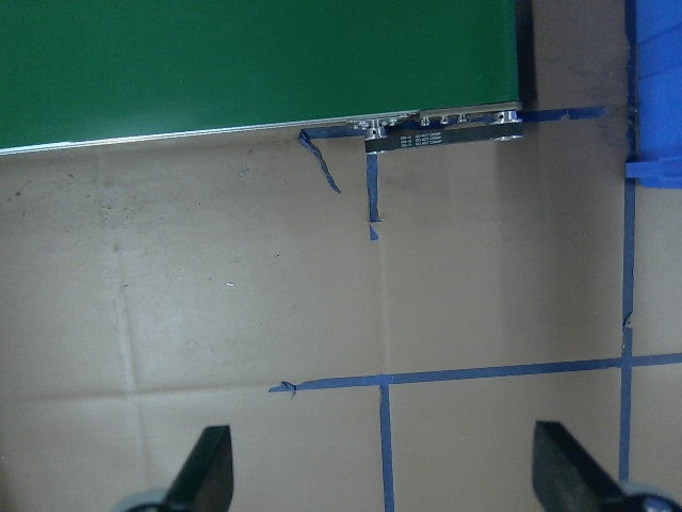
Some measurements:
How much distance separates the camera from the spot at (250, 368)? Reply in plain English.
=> I'd say 19 inches.
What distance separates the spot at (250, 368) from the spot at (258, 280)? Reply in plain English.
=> It comes to 3 inches.
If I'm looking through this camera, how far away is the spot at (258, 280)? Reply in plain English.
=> 19 inches or so.
